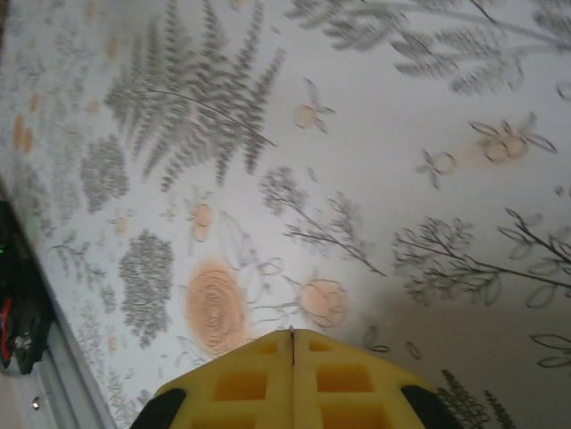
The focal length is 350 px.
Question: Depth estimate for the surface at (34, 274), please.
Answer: 0.302 m

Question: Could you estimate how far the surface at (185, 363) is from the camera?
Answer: 0.164 m

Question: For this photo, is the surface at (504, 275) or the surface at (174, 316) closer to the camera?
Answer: the surface at (504, 275)

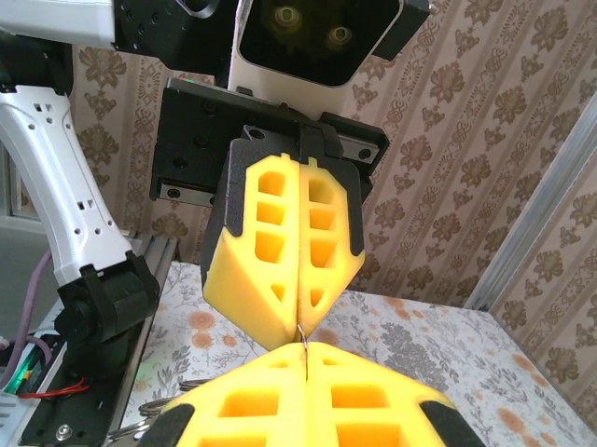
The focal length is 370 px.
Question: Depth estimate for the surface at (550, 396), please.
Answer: 0.631 m

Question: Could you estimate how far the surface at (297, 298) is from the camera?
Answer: 0.114 m

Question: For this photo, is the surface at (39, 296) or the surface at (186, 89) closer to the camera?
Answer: the surface at (186, 89)

